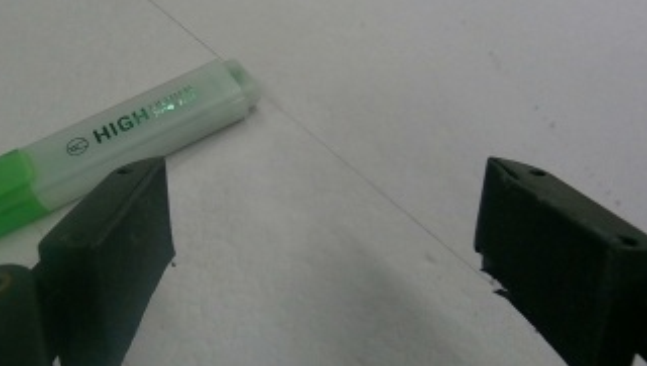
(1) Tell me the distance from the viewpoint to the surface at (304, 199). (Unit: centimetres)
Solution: approximately 14.8 cm
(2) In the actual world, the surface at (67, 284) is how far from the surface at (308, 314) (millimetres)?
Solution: approximately 77 mm
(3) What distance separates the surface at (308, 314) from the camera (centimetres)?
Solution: approximately 12.9 cm
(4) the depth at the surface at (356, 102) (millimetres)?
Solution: approximately 172 mm
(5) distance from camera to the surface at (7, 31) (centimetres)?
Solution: approximately 18.0 cm
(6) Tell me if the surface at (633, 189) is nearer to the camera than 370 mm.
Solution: yes
